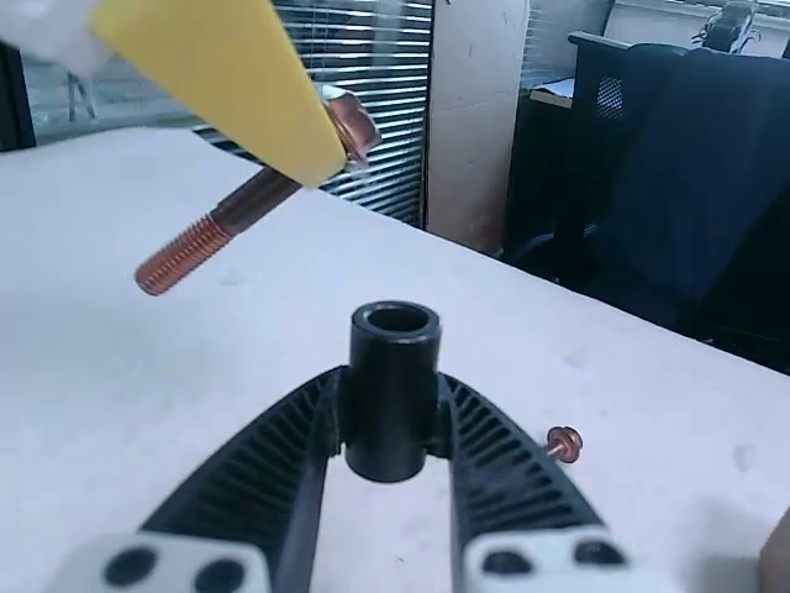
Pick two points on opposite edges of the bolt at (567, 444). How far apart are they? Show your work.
Real span ~ 1.8 cm
Endpoints: (547, 441), (581, 446)
Span in pixels = sqrt((581 - 547)**2 + (446 - 441)**2) = 34 px
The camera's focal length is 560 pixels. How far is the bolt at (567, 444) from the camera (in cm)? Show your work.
Depth = focal length * real span / span in pixels = 560 * 1.8 / 34 = 29.6 cm
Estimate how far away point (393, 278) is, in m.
0.465
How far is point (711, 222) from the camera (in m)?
0.635
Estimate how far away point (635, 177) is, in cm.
66.8
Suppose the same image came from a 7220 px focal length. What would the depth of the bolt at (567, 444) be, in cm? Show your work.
Depth = focal length * real span / span in pixels = 7220 * 1.8 / 34 = 382.2 cm
